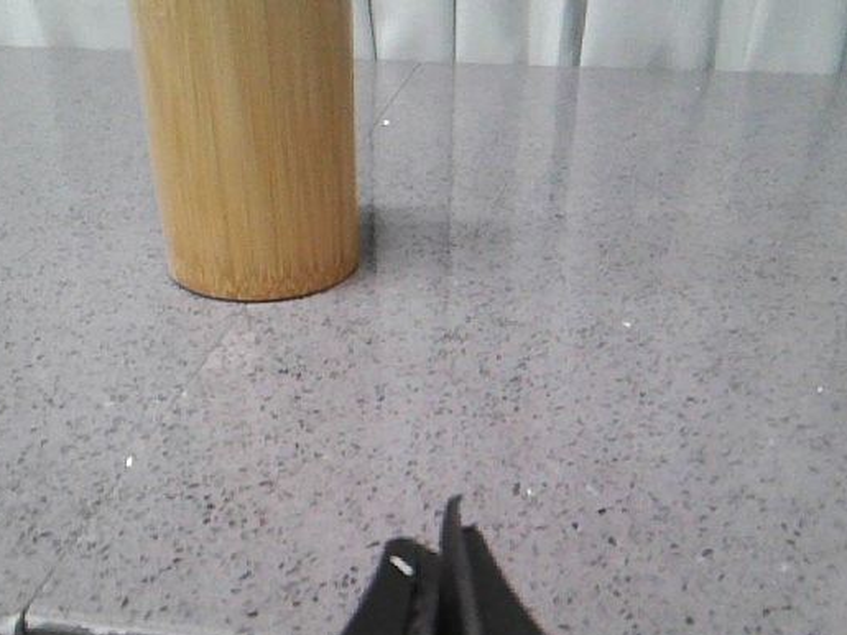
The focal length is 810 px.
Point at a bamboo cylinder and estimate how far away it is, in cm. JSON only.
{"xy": [245, 78], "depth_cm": 27.9}
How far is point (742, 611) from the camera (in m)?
0.189
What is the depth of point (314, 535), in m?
0.210
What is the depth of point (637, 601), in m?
0.191
